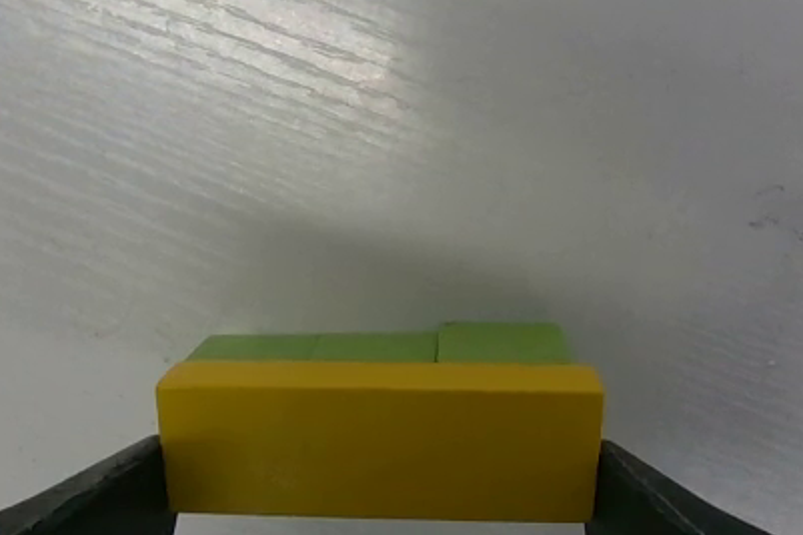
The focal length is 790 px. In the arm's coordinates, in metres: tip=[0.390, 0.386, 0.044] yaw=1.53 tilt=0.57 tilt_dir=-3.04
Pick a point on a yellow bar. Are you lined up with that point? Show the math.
Yellow bar: at (393, 441)
Spot straight below the gripper: (377, 457)
Gap right in the image ≈ 0.005 m
Gap up in the image ≈ 0.010 m
Image right, in the arm's axes = (cos(yaw), sin(yaw)) = (cos(1.53), sin(1.53)) = (0.041, 0.999)
Image up, in the arm's axes = (-sin(yaw), cos(yaw)) = (-0.999, 0.041)
Move = gap right · image right + gap up · image up = 0.005 · (0.041, 0.999) + 0.010 · (-0.999, 0.041) = (-0.010, 0.005) m
Goal = tip + move = (0.390, 0.386) + (-0.010, 0.005) = (0.380, 0.391) m
Distance to move = √((-0.010)² + 0.005²) = 0.011 m
Lined up (within 0.02 m)? 0.011 < 0.02, so yes
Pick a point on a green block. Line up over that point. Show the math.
Green block: at (535, 343)
Spot straight below the gripper: (377, 457)
Gap right in the image ≈ 0.029 m
Gap up in the image ≈ 0.020 m
Image right, in the arm's axes = (cos(yaw), sin(yaw)) = (cos(1.53), sin(1.53)) = (0.041, 0.999)
Image up, in the arm's axes = (-sin(yaw), cos(yaw)) = (-0.999, 0.041)
Move = gap right · image right + gap up · image up = 0.029 · (0.041, 0.999) + 0.020 · (-0.999, 0.041) = (-0.019, 0.030) m
Goal = tip + move = (0.390, 0.386) + (-0.019, 0.030) = (0.371, 0.416) m
Distance to move = √((-0.019)² + 0.030²) = 0.036 m
Lined up before moving (within 0.02 m)? 0.036 ≥ 0.02, so no
